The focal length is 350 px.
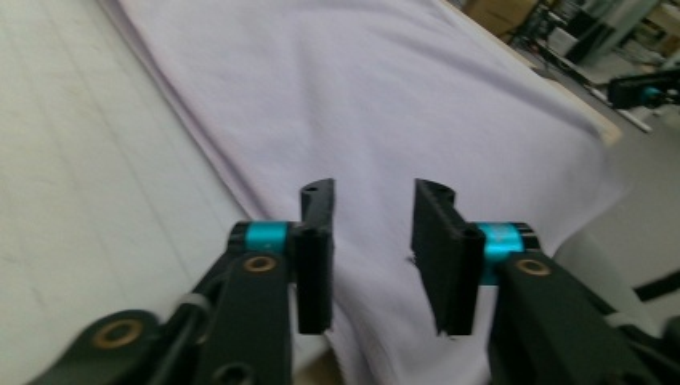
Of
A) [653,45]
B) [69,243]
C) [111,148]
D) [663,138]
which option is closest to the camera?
[69,243]

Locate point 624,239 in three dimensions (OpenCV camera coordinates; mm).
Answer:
(1219, 202, 1480)

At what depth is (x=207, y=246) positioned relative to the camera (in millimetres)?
135

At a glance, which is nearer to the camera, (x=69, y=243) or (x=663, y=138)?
(x=69, y=243)

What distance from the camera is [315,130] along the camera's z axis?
0.662ft

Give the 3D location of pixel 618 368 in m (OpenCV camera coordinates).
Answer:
(0.039, 0.024, 0.048)

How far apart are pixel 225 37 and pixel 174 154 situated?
0.119 metres

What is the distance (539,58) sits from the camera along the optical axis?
2.790 meters

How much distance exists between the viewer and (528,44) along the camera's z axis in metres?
2.733

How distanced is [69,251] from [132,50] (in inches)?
5.15

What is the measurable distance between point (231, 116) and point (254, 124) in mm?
12

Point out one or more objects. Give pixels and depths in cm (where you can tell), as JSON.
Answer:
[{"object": "mat", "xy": [80, 161], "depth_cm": 13.9}, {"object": "towel", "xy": [361, 97]}]

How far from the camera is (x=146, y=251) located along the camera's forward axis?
12.6 centimetres

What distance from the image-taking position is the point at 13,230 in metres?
0.115

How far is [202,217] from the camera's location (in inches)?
5.62

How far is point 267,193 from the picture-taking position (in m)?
0.160

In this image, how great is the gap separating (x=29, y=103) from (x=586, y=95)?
3334mm

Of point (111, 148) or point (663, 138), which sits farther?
point (663, 138)
